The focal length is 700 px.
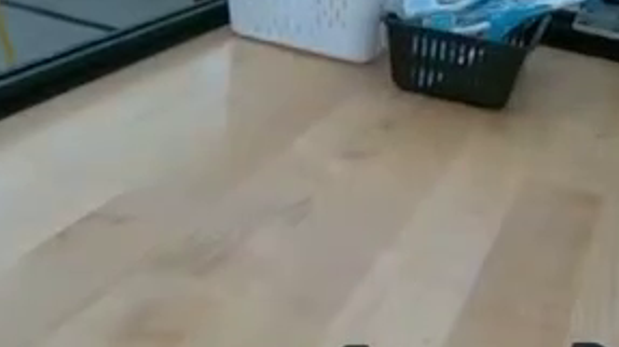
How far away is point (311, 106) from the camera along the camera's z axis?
497mm

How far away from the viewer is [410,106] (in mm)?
508

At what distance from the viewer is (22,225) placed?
13.82 inches

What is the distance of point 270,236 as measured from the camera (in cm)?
35.3

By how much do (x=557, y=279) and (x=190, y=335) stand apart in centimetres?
17.5

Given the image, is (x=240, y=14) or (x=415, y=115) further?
(x=240, y=14)

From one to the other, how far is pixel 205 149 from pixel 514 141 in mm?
203

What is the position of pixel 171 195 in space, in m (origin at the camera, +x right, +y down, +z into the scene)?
(-0.072, 0.012, 0.383)

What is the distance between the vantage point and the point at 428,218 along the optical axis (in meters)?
0.373

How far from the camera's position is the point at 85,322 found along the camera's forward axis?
0.290 metres

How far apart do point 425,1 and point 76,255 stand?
0.317m

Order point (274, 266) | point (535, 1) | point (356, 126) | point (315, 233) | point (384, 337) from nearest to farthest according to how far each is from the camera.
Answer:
point (384, 337), point (274, 266), point (315, 233), point (356, 126), point (535, 1)

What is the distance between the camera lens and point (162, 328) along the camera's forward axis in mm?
287

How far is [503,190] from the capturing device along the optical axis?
407mm

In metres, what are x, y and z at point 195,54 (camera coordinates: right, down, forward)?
(-0.086, -0.090, 0.571)

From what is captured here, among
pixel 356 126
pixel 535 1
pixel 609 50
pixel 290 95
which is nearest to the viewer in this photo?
pixel 356 126

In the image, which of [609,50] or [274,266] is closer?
[274,266]

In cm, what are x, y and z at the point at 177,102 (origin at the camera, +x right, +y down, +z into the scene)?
(-8.6, -4.6, 49.0)

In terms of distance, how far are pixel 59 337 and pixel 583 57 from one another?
0.532 meters

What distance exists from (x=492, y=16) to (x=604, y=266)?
0.253 m

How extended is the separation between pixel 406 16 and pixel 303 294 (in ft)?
0.901

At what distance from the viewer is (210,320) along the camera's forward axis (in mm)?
294

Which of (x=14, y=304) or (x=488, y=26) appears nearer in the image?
(x=14, y=304)
